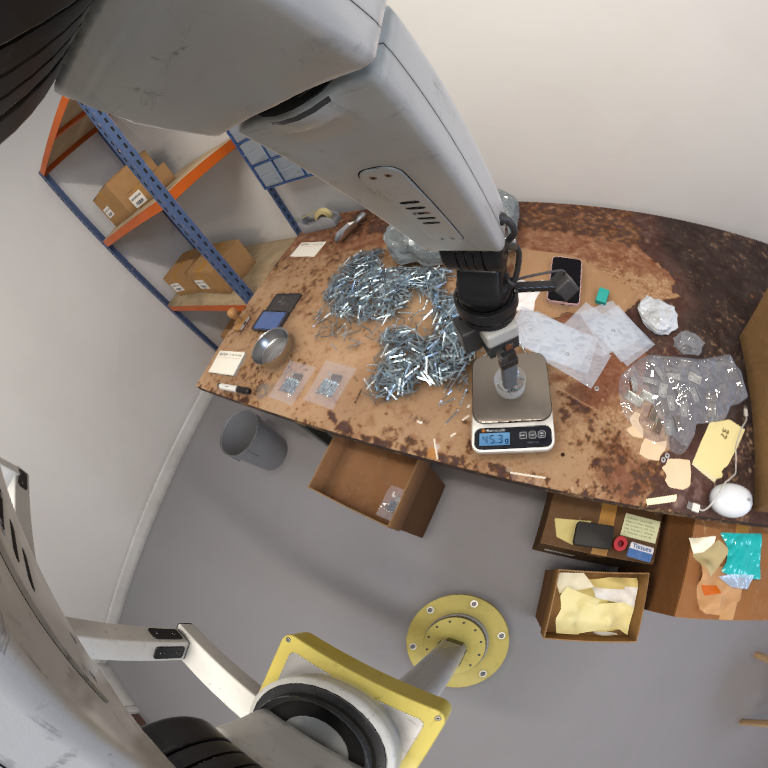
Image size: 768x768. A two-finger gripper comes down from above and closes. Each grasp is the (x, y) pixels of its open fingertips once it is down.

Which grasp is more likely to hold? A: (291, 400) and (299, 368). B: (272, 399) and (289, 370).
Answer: A

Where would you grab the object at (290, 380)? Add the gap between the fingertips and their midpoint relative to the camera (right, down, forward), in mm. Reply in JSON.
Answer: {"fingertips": [[284, 396], [300, 368]], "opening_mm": 77, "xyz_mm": [-213, -4, 769]}

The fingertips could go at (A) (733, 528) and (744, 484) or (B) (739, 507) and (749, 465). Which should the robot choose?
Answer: A

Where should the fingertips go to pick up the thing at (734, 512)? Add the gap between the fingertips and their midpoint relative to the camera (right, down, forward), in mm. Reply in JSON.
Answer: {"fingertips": [[716, 521], [720, 478]], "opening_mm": 72, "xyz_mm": [529, 182, 324]}

